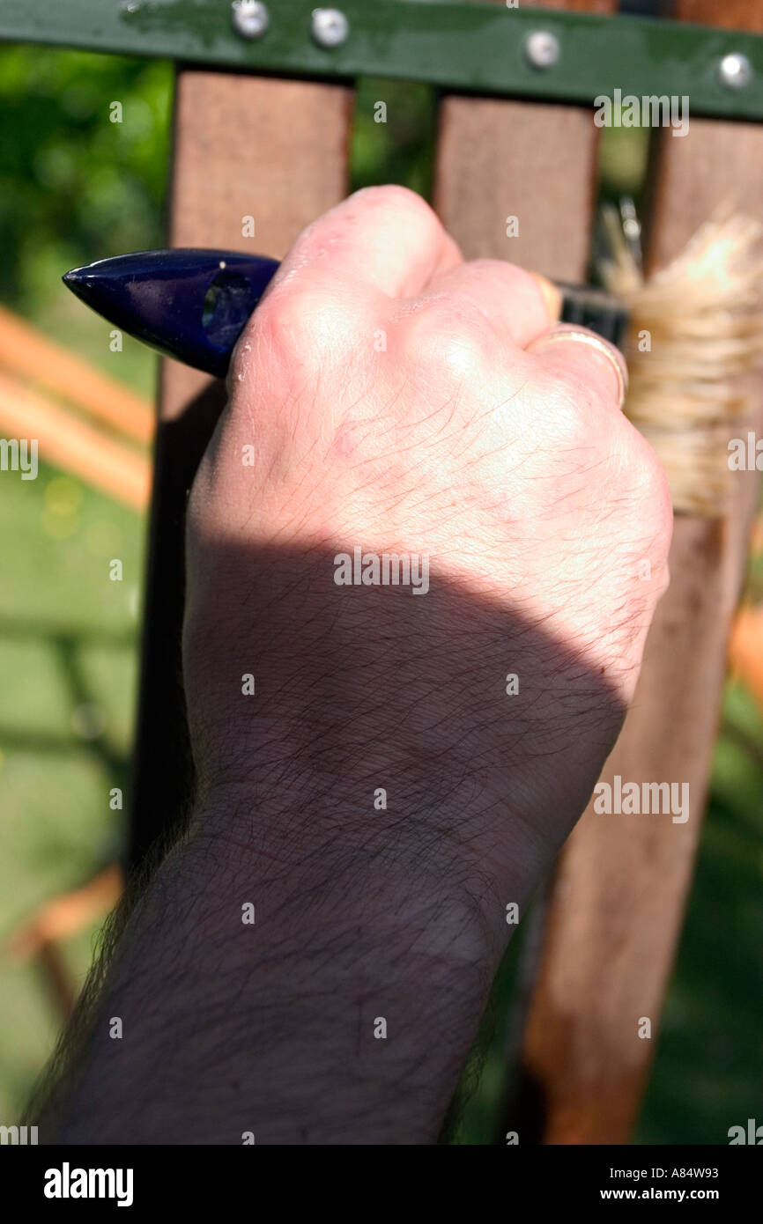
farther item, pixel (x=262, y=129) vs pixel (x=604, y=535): pixel (x=262, y=129)
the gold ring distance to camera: 35.4 centimeters
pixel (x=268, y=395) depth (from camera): 33.2 centimeters
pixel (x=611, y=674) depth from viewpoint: 33.5 centimeters
